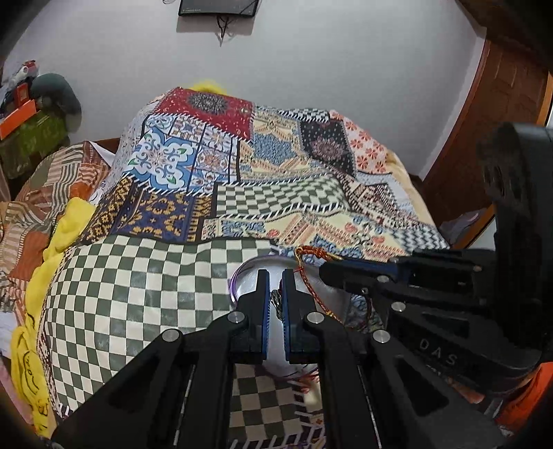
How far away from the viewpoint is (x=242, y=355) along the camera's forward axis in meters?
0.066

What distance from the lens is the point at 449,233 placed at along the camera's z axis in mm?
1208

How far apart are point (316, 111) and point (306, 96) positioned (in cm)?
70.7

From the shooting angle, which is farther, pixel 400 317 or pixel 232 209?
pixel 232 209

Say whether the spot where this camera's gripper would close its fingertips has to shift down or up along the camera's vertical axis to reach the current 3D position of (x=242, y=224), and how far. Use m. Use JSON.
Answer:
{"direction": "up", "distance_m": 0.033}

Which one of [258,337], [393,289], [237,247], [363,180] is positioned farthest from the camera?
[363,180]

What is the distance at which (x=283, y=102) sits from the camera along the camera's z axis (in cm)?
116.9

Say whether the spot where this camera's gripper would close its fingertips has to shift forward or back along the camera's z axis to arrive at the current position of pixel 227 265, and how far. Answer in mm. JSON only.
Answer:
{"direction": "forward", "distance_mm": 56}

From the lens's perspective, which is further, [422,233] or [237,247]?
[422,233]

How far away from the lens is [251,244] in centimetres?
20.9

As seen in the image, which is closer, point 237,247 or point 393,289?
point 393,289

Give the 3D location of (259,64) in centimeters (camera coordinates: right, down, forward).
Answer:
(-9.9, -89.3, 95.6)

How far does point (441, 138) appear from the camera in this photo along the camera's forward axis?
149.5 centimetres

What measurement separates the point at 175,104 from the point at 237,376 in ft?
1.690

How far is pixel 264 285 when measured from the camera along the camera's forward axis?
0.104m

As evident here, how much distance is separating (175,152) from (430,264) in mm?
396

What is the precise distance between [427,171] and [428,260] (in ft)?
7.367

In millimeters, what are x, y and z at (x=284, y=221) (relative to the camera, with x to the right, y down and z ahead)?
(9, -1, 253)

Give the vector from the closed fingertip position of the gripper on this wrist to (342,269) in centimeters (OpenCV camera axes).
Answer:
(4.2, -0.5, -0.1)

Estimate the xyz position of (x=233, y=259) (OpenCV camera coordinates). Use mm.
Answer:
(-40, 34, 191)

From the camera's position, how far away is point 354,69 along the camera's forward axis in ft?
3.382

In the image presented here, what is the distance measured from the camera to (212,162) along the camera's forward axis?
376mm

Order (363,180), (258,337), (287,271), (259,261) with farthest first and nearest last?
1. (363,180)
2. (259,261)
3. (287,271)
4. (258,337)

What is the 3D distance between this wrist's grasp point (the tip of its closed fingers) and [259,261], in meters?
0.046

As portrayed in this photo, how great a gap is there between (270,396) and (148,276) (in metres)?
0.142

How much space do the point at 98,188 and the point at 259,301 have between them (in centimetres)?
54.5

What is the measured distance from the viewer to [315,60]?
3.207 feet
